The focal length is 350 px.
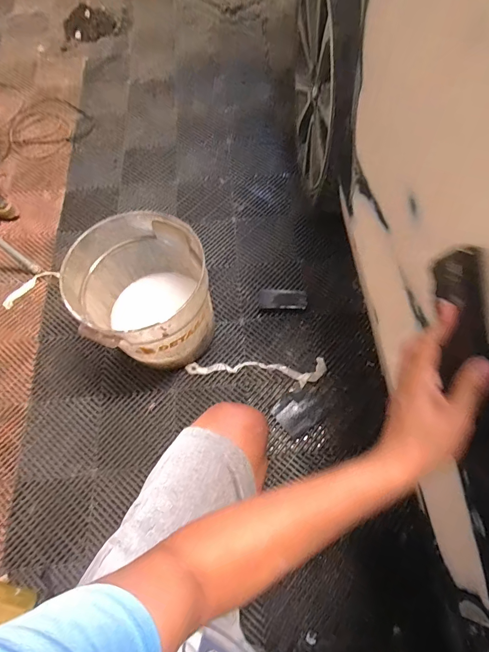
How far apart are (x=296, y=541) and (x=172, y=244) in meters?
0.761

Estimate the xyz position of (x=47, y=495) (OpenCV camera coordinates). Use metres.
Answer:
(-0.483, 0.422, 0.865)

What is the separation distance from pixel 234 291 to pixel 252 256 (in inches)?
5.66

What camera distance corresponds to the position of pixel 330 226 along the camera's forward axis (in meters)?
1.218

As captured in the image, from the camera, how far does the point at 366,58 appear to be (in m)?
0.560

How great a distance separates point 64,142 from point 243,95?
74.4 centimetres

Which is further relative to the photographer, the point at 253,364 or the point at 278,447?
the point at 253,364

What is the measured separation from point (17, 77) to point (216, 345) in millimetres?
1508

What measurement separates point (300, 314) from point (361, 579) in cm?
69.5

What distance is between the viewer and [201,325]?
900mm

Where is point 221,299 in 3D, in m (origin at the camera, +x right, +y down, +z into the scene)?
(-0.067, -0.075, 1.104)

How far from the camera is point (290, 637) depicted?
2.233 feet

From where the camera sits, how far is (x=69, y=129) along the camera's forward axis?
1502 mm

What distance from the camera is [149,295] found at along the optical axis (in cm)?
102.1

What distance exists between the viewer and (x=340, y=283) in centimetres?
109.5

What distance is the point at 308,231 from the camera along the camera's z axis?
1225 millimetres

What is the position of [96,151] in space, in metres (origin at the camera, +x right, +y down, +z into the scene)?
(-0.555, -0.651, 1.460)

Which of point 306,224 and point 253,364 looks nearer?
point 253,364

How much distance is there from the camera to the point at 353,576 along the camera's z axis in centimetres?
71.6

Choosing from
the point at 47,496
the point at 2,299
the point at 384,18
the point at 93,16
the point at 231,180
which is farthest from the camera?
the point at 93,16

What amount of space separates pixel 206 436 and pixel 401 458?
333 millimetres

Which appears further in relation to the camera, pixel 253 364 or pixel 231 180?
pixel 231 180

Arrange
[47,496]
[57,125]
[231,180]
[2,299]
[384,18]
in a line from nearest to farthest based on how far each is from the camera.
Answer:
[384,18] → [47,496] → [2,299] → [231,180] → [57,125]
